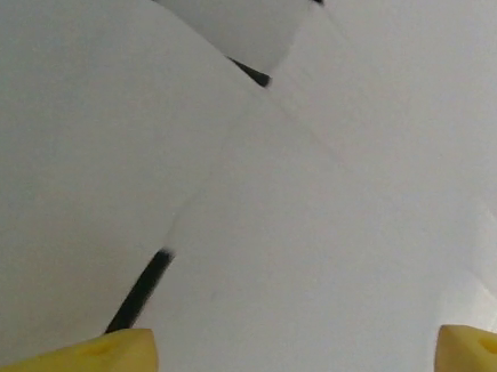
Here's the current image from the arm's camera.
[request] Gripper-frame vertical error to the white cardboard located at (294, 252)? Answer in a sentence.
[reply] For the arm to point straight at the white cardboard located at (294, 252), its up/down shift in the end effector's frame is 0.023 meters down.
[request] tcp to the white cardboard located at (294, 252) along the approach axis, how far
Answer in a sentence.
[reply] Measured along the approach axis, the fingertips are short of the white cardboard located at (294, 252) by 0.070 meters.
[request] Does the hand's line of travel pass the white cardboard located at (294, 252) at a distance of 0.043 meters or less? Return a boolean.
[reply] true
